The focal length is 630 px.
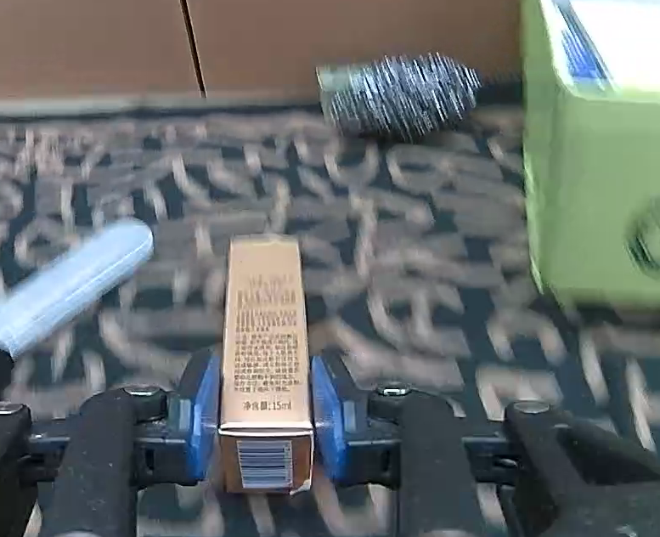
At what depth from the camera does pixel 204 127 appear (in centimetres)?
35.4

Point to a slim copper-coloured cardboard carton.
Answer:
[264,358]

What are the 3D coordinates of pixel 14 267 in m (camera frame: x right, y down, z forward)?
(-0.143, 0.001, 0.264)

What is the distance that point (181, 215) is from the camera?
0.286m

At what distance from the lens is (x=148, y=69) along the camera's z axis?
15.45 inches

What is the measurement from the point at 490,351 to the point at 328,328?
0.189 ft

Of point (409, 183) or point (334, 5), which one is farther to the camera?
point (334, 5)

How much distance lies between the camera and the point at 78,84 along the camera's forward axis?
408 millimetres

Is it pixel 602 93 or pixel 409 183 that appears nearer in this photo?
pixel 602 93

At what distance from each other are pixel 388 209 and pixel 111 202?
0.444 ft

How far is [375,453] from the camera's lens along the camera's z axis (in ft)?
0.307

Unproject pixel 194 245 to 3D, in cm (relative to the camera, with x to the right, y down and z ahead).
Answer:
(-5.8, -0.9, 26.8)

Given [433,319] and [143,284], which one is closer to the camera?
[433,319]

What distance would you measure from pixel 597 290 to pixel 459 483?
17.2 cm

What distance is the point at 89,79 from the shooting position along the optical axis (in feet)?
1.324

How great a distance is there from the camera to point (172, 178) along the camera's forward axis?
1.025 feet

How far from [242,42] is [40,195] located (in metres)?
0.155

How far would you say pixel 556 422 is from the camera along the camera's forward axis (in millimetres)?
90
